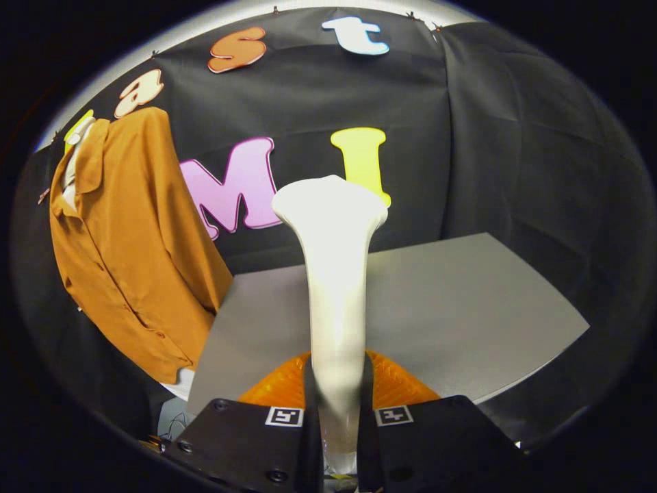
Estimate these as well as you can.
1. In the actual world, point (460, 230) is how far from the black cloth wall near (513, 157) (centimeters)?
around 35.6 cm
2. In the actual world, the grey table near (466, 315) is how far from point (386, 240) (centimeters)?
around 53.3 cm
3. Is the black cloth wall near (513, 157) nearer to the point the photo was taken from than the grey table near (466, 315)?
no
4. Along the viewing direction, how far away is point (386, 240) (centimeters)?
around 74.0 cm
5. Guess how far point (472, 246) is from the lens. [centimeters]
around 35.8 cm
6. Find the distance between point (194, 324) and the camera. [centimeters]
around 26.6 cm
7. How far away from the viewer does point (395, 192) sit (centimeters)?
around 65.5 cm
